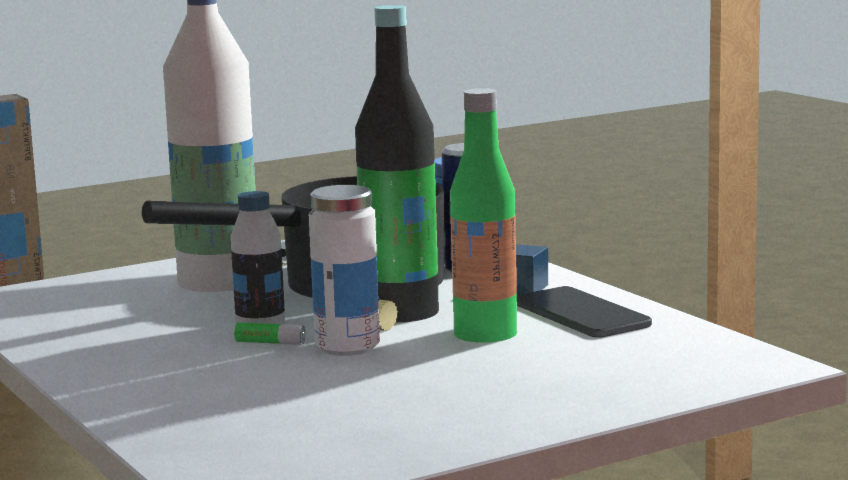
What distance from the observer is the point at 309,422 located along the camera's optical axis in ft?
4.56

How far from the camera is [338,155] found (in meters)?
6.75

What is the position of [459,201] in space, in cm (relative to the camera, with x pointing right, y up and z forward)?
(3.2, 3.5, 156.1)

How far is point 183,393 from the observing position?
1470 mm

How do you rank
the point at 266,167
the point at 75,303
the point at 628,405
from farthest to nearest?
the point at 266,167 → the point at 75,303 → the point at 628,405

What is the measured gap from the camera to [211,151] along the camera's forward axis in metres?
1.74

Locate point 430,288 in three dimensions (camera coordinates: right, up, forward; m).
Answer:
(0.006, -0.047, 1.661)

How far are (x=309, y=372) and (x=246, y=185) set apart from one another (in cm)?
32.3

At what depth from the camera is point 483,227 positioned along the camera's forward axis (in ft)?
5.11

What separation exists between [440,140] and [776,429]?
3.48 m

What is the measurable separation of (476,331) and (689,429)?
262mm

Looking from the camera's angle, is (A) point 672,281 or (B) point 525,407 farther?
(A) point 672,281

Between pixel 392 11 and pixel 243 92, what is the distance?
0.23 meters

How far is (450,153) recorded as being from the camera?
1.79 metres

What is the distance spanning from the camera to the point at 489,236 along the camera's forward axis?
5.115ft

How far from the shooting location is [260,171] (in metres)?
6.50

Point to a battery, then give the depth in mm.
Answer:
(270,333), 1591 mm

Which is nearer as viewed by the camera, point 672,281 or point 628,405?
point 628,405
